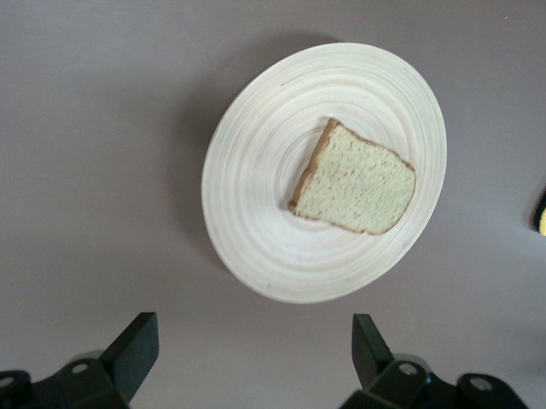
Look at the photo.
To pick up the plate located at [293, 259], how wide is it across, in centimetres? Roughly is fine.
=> approximately 31 centimetres
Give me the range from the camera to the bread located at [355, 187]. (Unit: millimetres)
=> approximately 404 millimetres
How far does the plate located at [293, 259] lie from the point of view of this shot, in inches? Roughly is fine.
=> approximately 17 inches
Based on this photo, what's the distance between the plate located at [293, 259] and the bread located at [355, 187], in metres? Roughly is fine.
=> approximately 0.12 metres
